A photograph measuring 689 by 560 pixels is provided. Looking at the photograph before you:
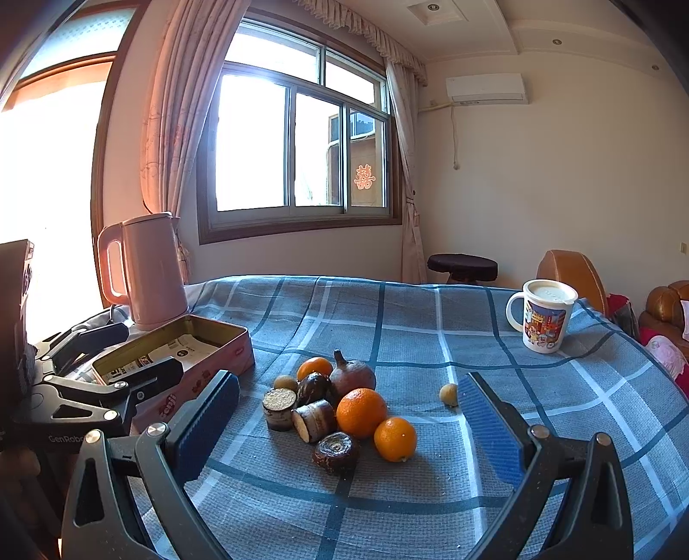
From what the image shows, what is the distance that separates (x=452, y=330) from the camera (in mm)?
420

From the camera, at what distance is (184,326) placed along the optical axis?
378 mm

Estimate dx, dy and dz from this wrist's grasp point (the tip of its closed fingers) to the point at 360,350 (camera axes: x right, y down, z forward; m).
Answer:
(0.017, 0.041, 0.247)

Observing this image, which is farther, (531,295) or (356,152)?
(356,152)

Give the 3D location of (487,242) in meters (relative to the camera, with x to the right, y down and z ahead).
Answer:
(1.299, -0.502, 2.173)

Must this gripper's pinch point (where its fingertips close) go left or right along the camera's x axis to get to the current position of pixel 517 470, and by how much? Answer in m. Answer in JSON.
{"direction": "right", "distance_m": 0.050}

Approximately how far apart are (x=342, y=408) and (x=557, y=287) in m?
0.40

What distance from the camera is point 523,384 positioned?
0.27 m

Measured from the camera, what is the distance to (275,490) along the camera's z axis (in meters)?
0.16

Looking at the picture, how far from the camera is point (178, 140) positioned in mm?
808

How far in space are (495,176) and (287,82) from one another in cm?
188.1

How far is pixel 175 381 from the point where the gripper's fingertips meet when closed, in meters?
0.11

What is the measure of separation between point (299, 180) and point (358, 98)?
111.5 cm

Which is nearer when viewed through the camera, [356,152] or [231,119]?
[231,119]

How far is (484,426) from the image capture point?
0.08 meters

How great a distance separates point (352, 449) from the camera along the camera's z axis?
0.18 meters

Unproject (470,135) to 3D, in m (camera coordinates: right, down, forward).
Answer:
(1.161, -1.534, 1.968)

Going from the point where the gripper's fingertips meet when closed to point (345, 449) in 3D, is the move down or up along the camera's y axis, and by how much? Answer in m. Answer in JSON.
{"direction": "down", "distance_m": 0.081}

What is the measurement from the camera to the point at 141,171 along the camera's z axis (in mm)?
788

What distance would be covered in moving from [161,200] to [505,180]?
8.243 feet

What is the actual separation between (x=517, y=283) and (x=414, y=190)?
1.31 m

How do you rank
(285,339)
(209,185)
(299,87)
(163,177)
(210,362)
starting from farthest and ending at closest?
(299,87) → (209,185) → (163,177) → (285,339) → (210,362)

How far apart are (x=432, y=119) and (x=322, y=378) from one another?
281.4 centimetres

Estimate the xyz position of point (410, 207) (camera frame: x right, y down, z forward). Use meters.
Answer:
(0.593, -0.837, 2.341)

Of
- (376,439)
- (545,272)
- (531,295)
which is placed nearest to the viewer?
(376,439)

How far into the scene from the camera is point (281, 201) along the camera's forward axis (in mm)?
1545

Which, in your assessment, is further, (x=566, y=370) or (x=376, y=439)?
(x=566, y=370)
